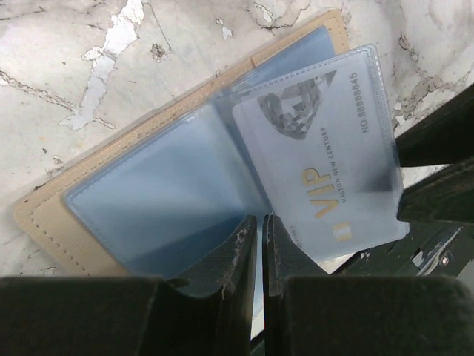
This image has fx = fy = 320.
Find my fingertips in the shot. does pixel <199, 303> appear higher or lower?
lower
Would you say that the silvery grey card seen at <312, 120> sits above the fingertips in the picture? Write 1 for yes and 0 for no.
1
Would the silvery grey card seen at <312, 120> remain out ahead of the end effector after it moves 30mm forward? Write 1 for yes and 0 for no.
0
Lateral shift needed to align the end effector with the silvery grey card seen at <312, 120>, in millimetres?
right: 21mm
